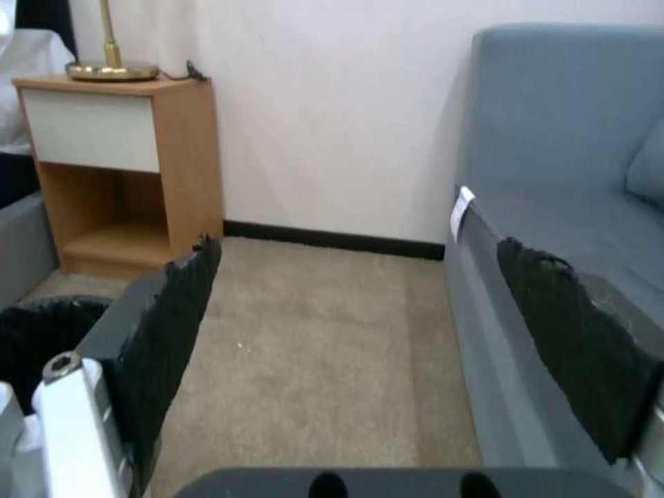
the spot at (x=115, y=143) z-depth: 894 mm
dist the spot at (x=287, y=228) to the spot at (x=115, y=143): 575 mm
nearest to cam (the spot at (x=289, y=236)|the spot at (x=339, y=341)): the spot at (x=339, y=341)
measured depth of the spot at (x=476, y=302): 668 mm
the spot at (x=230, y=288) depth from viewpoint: 1035 mm
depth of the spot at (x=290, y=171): 1200 mm
